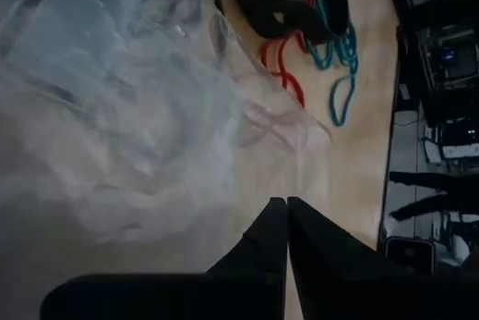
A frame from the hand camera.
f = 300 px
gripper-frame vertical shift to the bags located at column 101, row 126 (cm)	up: 3
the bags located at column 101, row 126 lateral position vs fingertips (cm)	left: 6
